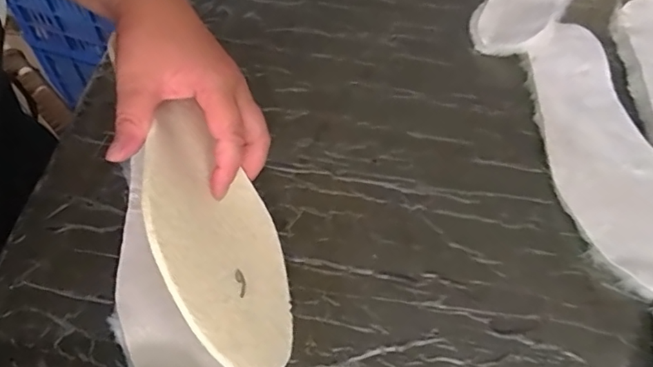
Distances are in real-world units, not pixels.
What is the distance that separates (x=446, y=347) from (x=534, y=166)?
179mm

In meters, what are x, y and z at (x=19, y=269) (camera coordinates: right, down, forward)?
(-0.221, 0.062, 0.365)

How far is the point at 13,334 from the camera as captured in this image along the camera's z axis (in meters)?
0.339

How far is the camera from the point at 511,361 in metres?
0.361

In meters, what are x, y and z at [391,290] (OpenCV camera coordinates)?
(0.047, 0.078, 0.382)

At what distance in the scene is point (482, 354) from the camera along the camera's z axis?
0.361 metres

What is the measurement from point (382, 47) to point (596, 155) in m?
0.212

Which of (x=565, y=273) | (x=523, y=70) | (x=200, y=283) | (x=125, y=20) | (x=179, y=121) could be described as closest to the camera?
(x=200, y=283)

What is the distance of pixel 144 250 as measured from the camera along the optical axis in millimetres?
361

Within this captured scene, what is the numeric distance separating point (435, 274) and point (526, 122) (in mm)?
175

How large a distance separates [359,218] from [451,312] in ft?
0.321

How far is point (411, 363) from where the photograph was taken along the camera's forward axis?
0.355 m

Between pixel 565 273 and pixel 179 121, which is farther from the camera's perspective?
pixel 565 273

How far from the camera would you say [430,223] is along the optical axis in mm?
411

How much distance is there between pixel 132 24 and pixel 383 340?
0.265m

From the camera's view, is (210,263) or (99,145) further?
(99,145)

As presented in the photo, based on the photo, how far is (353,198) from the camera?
422 millimetres

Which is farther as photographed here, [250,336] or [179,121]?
[179,121]

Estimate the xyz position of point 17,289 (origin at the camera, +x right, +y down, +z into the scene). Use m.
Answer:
(-0.217, 0.075, 0.356)

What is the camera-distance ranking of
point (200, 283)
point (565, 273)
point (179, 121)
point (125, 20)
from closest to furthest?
point (200, 283), point (125, 20), point (179, 121), point (565, 273)

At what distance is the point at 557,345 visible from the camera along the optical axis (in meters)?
0.366

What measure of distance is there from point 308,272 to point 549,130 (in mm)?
242

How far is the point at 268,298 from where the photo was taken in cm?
32.3
